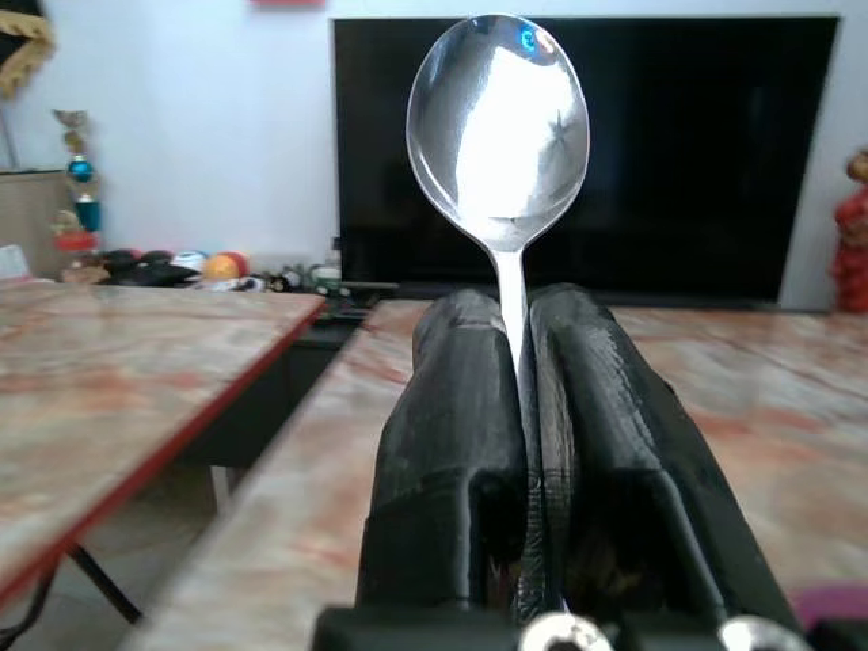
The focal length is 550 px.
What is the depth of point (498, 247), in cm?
11.3
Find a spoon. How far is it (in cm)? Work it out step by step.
Location: (498, 128)
Endpoints: (450, 220), (589, 149)
Span in pixels = sqrt((589 - 450)^2 + (220 - 149)^2) = 156 px
Physical span: about 3.4 cm
Depth = focal length * physical span / span in pixels = 550 * 3.4 / 156 = 12.0 cm
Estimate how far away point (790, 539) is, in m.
0.370
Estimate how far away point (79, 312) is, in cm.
86.6
